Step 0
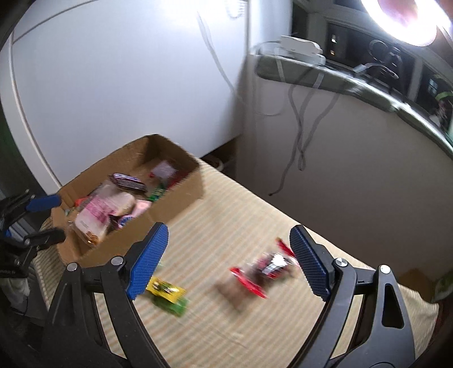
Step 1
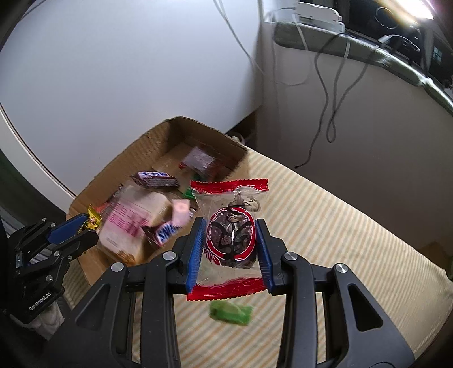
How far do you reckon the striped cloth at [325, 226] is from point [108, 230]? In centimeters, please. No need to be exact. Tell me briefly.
Around 29 centimeters, point to point.
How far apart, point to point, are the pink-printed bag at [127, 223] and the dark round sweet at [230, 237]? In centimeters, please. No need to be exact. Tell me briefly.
I'd say 16 centimeters.
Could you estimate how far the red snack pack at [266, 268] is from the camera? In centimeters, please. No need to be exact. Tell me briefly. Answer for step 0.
Approximately 18 centimeters.
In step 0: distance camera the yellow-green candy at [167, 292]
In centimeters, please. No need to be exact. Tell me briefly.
Roughly 17 centimeters.
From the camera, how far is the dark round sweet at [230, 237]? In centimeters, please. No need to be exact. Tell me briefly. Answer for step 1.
Maybe 10 centimeters.
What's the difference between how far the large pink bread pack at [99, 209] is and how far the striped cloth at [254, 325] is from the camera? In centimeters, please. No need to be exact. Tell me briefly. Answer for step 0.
Around 7 centimeters, I think.
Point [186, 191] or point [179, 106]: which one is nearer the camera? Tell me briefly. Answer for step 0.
The nearer one is point [186, 191].
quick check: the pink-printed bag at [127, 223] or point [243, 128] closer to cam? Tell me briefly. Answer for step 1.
The pink-printed bag at [127, 223] is in front.
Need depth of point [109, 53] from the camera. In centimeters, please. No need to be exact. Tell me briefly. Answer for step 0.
It's about 21 centimeters away.
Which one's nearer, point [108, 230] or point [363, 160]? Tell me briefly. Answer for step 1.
Going with point [108, 230].
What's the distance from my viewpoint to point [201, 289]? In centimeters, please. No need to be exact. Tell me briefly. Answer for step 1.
Maybe 9 centimeters.
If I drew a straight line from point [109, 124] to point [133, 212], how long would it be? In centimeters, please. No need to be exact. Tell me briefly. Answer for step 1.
It comes to 17 centimeters.
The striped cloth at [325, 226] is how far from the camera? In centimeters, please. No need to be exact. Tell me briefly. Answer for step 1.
Close to 20 centimeters.
